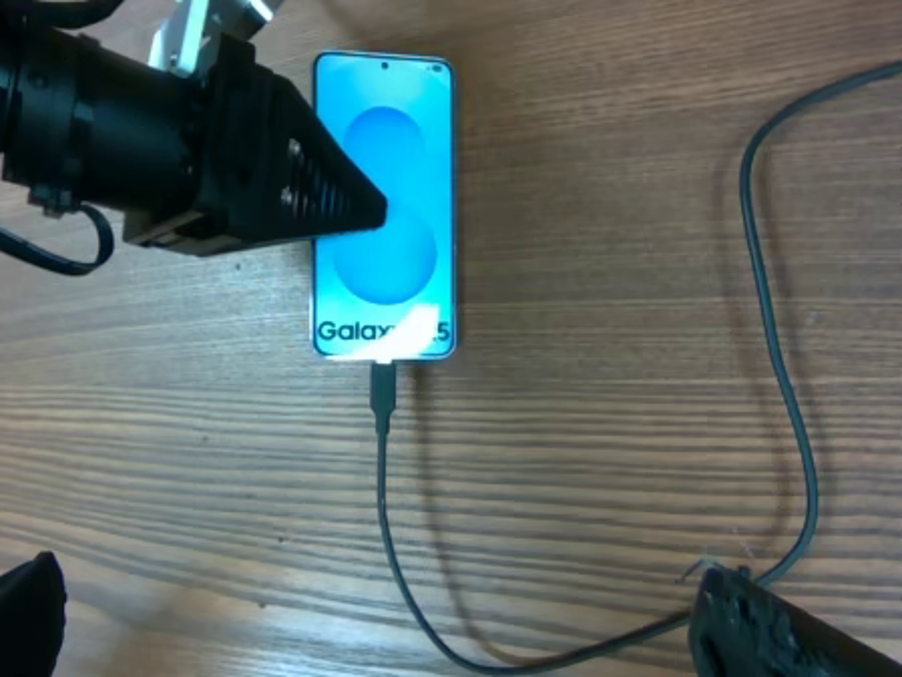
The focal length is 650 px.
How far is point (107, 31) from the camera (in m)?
0.415
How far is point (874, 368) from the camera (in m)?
0.257
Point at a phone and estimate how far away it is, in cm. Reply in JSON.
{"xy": [382, 308], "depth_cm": 31.5}
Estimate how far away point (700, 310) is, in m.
0.281
